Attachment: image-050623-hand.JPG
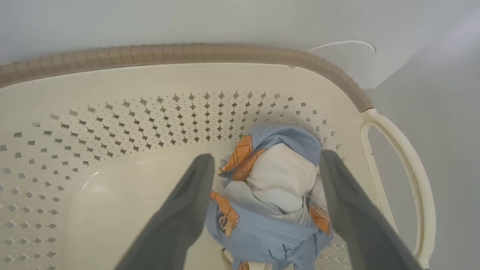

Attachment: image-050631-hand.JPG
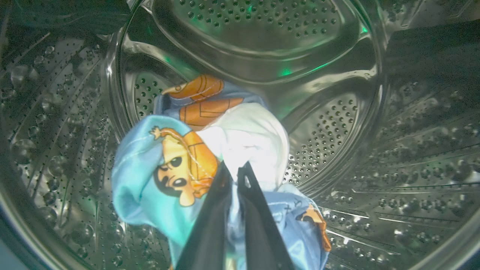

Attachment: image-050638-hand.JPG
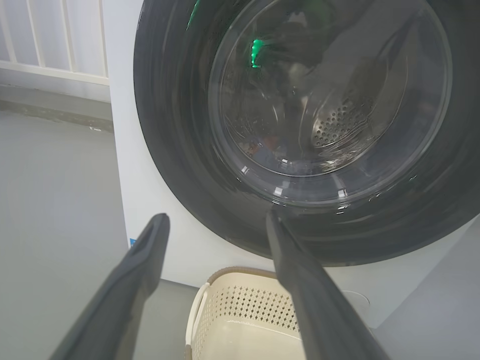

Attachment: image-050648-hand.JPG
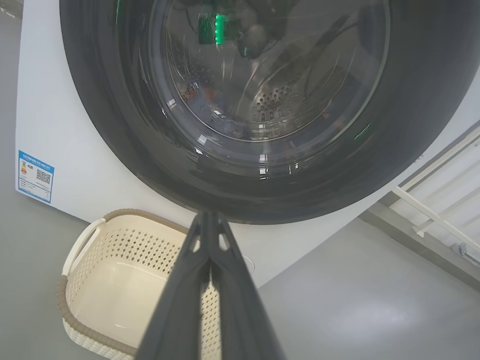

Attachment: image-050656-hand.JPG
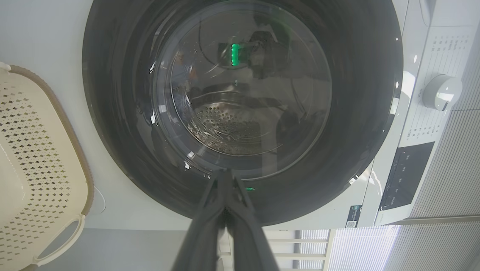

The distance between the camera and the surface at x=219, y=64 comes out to 339 mm.
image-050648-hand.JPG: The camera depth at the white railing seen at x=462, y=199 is 1584 mm.
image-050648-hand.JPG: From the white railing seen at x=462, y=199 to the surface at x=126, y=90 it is 2012 mm.
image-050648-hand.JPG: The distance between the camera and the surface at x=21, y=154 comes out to 401 mm.
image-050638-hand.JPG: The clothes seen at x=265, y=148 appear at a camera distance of 383 mm.
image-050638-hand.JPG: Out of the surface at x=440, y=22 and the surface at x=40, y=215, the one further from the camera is the surface at x=40, y=215.
